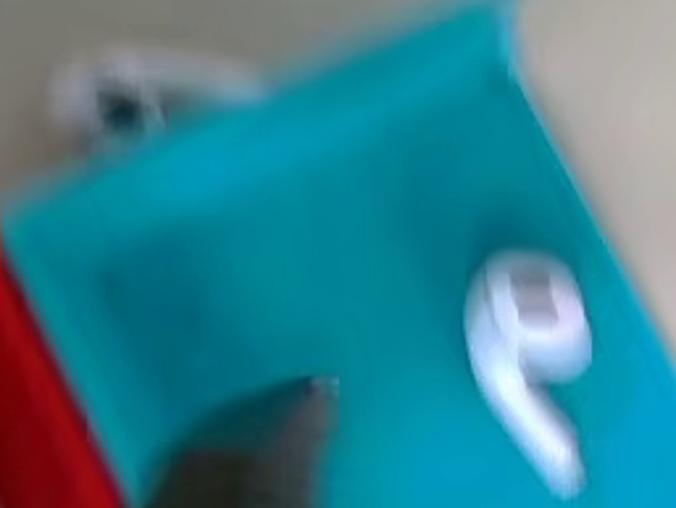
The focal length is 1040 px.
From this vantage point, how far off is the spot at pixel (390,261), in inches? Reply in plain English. Depth: 6.6in.
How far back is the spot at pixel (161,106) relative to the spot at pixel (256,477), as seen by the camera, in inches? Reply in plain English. Roughly 3.8in.
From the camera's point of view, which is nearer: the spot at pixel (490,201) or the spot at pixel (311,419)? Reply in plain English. The closer one is the spot at pixel (311,419).
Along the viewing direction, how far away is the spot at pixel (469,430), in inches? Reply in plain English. It's 6.4in away.
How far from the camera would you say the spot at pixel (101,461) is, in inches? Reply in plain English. 6.0in from the camera.
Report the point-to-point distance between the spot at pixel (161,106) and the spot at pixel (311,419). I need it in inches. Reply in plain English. ~3.5in
